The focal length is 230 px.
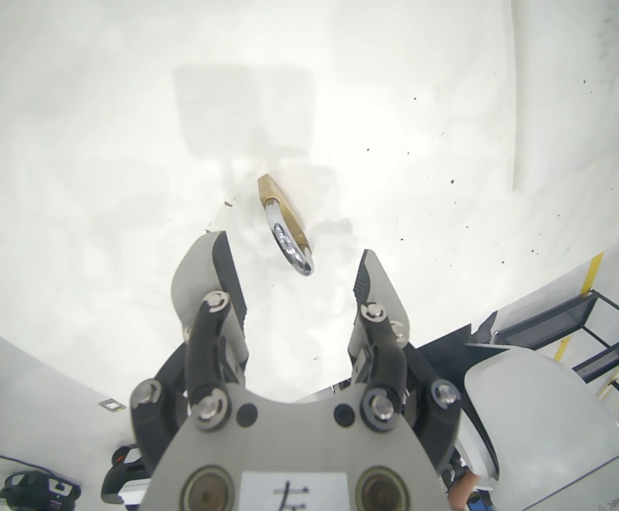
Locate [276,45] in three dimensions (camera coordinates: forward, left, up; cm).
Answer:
(10.6, 1.2, 10.1)

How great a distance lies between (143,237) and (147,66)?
0.094 meters

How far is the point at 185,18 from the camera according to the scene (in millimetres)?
94

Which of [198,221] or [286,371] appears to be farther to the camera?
[286,371]

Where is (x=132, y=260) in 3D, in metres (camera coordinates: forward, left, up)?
(0.154, 0.115, -0.003)

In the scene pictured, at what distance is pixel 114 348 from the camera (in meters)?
0.195

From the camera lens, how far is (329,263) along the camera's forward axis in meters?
0.185

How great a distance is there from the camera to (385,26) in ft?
0.354

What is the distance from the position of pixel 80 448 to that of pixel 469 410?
257.7cm

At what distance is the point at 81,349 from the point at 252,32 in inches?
10.52

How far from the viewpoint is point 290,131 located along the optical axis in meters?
0.128

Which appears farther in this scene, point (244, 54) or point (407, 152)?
point (407, 152)

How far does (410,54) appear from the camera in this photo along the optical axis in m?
0.116

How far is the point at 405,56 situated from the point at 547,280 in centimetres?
30.4

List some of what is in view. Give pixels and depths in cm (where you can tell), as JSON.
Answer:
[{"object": "white bench", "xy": [96, 144], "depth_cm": 11.4}, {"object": "brass lock", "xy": [280, 205]}]

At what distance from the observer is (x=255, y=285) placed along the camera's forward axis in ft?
0.603

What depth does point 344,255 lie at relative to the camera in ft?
0.599

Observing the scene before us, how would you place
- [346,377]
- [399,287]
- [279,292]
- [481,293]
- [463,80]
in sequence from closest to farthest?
[463,80], [279,292], [399,287], [481,293], [346,377]
